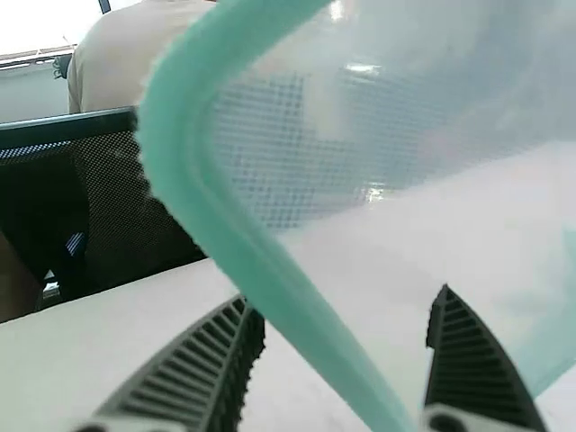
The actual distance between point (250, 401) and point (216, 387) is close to 23 cm.
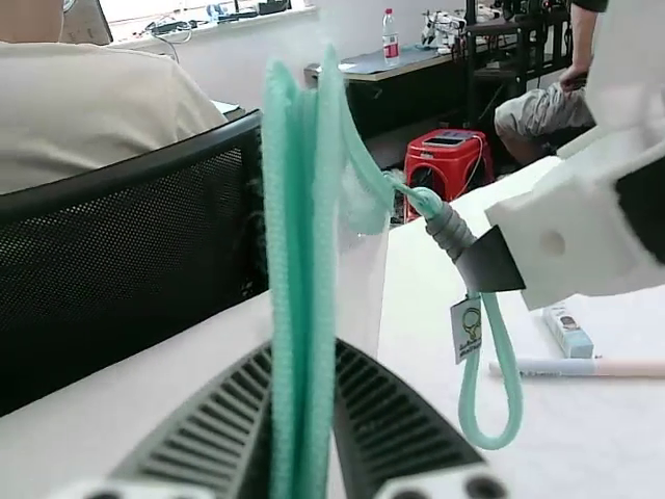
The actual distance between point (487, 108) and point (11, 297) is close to 229 cm.
